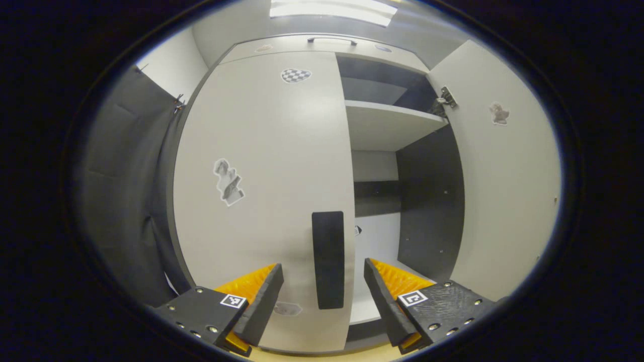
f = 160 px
Prompt: Where in the image do you see a pale shelf, and how far from the camera (in centimetres)? Answer "None" if you can't see it.
Response: (387, 125), 32.1 cm

Prompt: Let me know the depth of the point at (360, 297).
Response: 31.0 cm

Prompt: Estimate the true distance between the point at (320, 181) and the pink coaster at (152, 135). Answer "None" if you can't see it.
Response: None

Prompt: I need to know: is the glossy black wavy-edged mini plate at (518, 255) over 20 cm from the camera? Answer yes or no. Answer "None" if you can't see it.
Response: None

Prompt: Given the point at (222, 280) and the point at (273, 270), return the one farther from the camera.
Response: The point at (222, 280)

